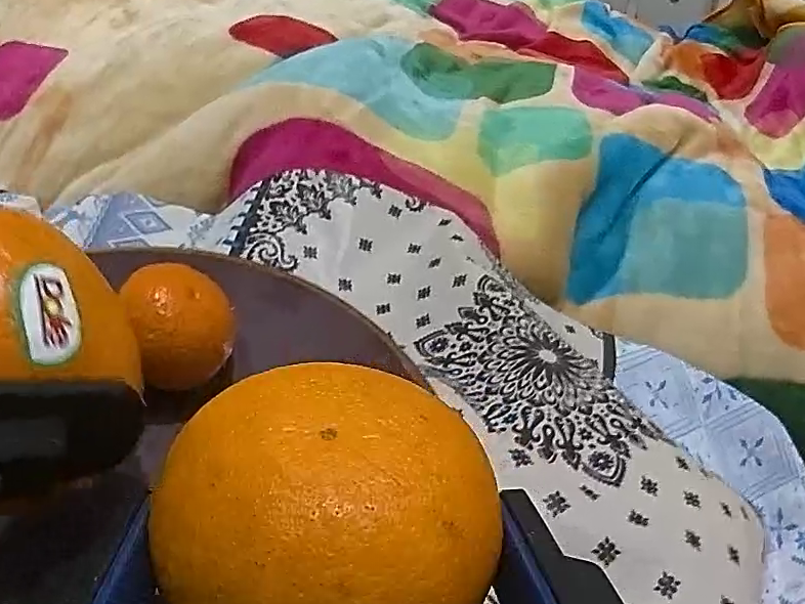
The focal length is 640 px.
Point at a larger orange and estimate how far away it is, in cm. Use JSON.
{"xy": [324, 508], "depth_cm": 8.8}
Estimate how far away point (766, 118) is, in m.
0.500
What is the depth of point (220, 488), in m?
0.093
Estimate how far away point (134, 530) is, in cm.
10.1
